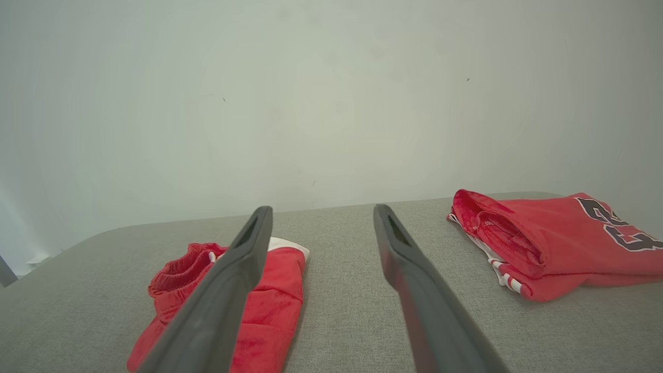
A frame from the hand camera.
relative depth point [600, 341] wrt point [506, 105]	-0.357 m
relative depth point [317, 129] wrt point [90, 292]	0.270 m
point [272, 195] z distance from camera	0.713 m
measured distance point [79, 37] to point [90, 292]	0.691 m
